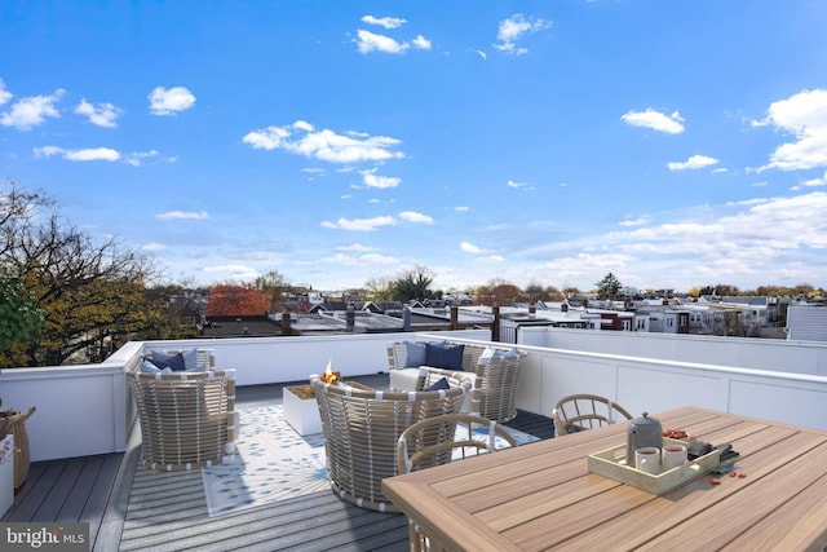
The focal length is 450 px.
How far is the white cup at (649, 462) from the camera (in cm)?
141.3
